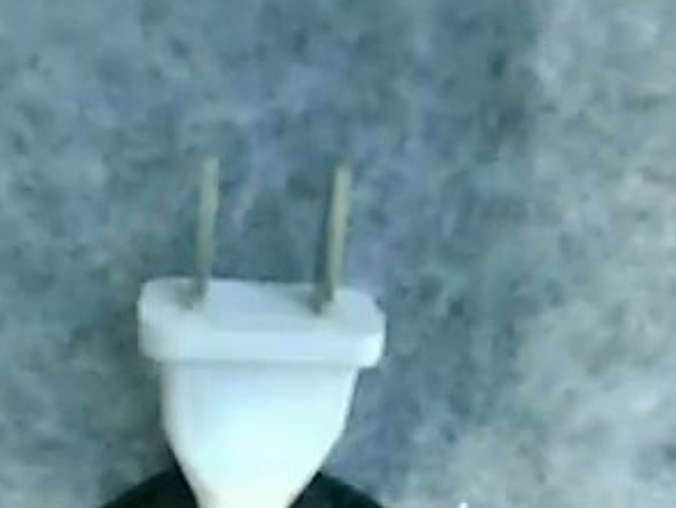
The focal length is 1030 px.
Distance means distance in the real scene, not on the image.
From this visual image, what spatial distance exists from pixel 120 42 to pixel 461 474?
71 millimetres

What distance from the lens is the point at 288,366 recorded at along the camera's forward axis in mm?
112

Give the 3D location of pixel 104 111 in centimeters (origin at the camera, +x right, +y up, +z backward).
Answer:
(-2.8, 1.7, -12.6)

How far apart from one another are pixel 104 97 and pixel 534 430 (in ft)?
0.23

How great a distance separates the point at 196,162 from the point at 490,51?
0.04m

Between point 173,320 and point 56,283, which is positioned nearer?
point 173,320

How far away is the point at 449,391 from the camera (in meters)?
0.14

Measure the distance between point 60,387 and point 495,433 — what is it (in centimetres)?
5.8

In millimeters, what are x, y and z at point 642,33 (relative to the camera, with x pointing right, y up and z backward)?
(36, 26, -126)

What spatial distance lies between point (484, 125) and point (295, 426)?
4.4cm

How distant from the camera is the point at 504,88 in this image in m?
0.13

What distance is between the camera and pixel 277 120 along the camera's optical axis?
12.7 centimetres

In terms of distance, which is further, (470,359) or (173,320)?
(470,359)

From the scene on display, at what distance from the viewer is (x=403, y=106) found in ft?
0.42

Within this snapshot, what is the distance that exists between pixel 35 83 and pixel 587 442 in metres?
0.09

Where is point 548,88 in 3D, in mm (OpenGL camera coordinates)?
(25, 20, -127)

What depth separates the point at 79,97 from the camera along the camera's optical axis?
0.411 feet

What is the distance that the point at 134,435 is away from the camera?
137 mm

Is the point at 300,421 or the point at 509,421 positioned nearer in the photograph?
the point at 300,421

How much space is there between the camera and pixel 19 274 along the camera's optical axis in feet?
0.43

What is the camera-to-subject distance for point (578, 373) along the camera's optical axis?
13.7cm
